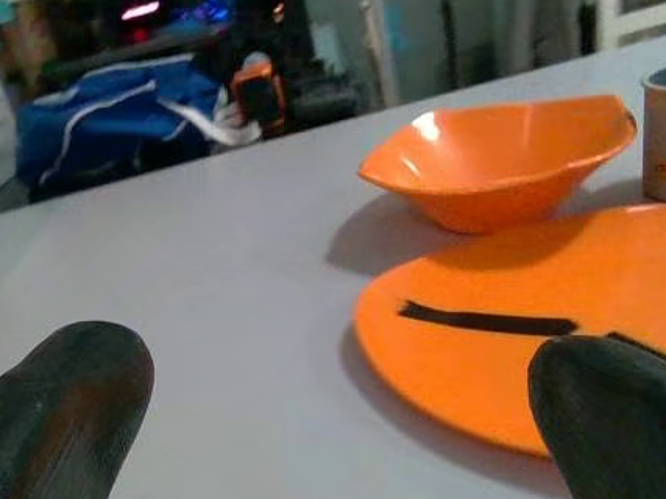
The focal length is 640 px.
Q1. Going by depth from the camera, is point x=89, y=456 the nearer one relative to point x=286, y=97?
A1. yes

Q2. Compute the depth of point x=624, y=233 in camera coordinates.
A2. The distance between the lens and point x=624, y=233 is 398mm.

Q3. Judging from the image, how far is point x=624, y=233 from point x=286, y=97?
A3. The straight-line distance between point x=624, y=233 and point x=286, y=97 is 609mm.

Q4. How much is the distance from point x=89, y=456 to point x=177, y=97?
A4. The 3D distance between point x=89, y=456 and point x=177, y=97 comes to 854mm.

Q5. How far does the camera sit from point x=445, y=322?
A5. In this image, the depth of point x=445, y=322 is roughly 350mm.

Q6. Give the 3D distance separating point x=587, y=113 and point x=323, y=423.
A6. The estimated distance from point x=323, y=423 to point x=587, y=113 is 316mm.

Q7. Say whether point x=177, y=97 is located less than 1300mm from the camera that shot this.
A7. yes

